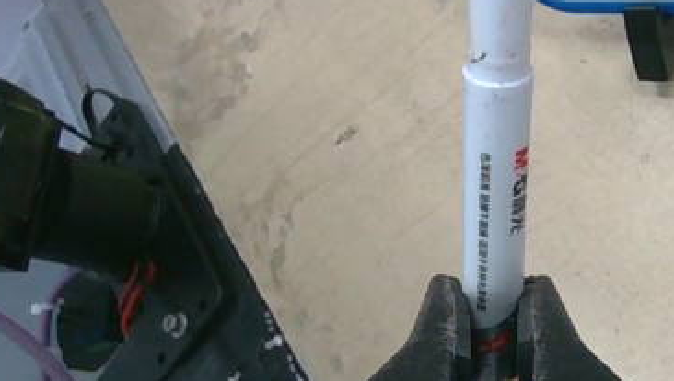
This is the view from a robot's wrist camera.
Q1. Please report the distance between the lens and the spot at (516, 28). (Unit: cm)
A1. It's roughly 10.0 cm from the lens.

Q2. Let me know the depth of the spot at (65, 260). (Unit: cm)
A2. It's about 47.7 cm away.

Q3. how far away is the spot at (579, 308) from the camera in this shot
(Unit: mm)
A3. That's 298 mm.

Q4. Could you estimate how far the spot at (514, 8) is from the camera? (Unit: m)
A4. Close to 0.099 m.

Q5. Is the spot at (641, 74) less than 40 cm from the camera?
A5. Yes.

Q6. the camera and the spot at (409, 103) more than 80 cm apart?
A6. No.

